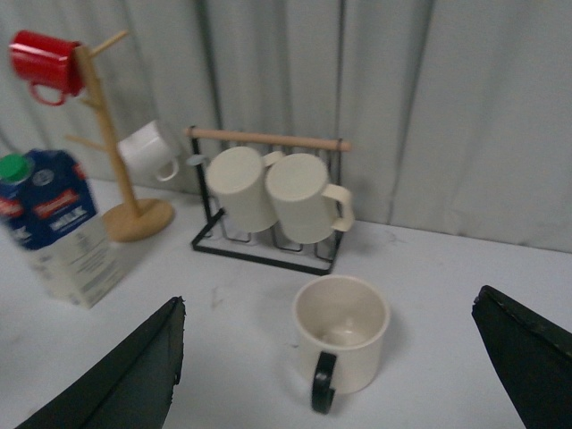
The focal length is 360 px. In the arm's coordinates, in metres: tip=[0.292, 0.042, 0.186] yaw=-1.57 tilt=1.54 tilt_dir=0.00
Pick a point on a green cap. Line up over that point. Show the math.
Green cap: pixel (14, 167)
Spot straight below the gripper: below the picture
Error right in the picture ≈ -0.291 m
Error up in the picture ≈ 0.260 m
Picture right, in the arm's axes = (cos(yaw), sin(yaw)) = (cos(-1.57), sin(-1.57)) = (0.001, -1.000)
Picture up, in the arm's axes = (-sin(yaw), cos(yaw)) = (1.000, 0.001)
Move = error right * picture right + error up * picture up = -0.291 * (0.001, -1.000) + 0.260 * (1.000, 0.001) = (0.260, 0.291) m
New position = tip + move = (0.292, 0.042) + (0.260, 0.291) = (0.552, 0.333) m
Distance to move = sqrt(0.260^2 + 0.291^2) = 0.390 m
Lined up already (within 0.02 m)? 0.390 >= 0.02, so no
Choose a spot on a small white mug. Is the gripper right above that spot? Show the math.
Small white mug: pixel (342, 315)
Spot straight below the gripper: below the picture
Error right in the picture ≈ 0.049 m
Error up in the picture ≈ 0.223 m
Picture right, in the arm's axes = (cos(yaw), sin(yaw)) = (cos(-1.57), sin(-1.57)) = (0.001, -1.000)
Picture up, in the arm's axes = (-sin(yaw), cos(yaw)) = (1.000, 0.001)
Move = error right * picture right + error up * picture up = 0.049 * (0.001, -1.000) + 0.223 * (1.000, 0.001) = (0.223, -0.049) m
New position = tip + move = (0.292, 0.042) + (0.223, -0.049) = (0.515, -0.007) m
Distance to move = sqrt(0.223^2 + (-0.049)^2) = 0.228 m
Lined up (within 0.02 m)? 0.228 >= 0.02, so no
